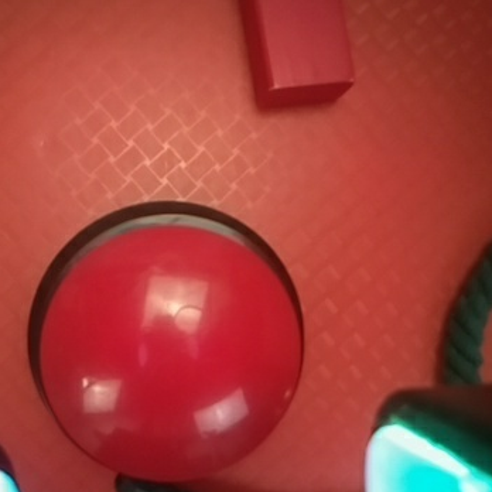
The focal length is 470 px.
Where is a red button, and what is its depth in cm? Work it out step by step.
Pixel: (168, 362)
Edges: (36, 367), (301, 337)
Apparent span = √((301 - 36)² + (367 - 337)²) = 267 px
Physical span ≈ 6.9 cm
Distance from the camera = focal length × physical span / apparent span = 470 × 6.9 / 267 = 12.1 cm
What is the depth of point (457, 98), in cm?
15.5
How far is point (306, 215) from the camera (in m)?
0.152
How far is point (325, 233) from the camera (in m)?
0.153
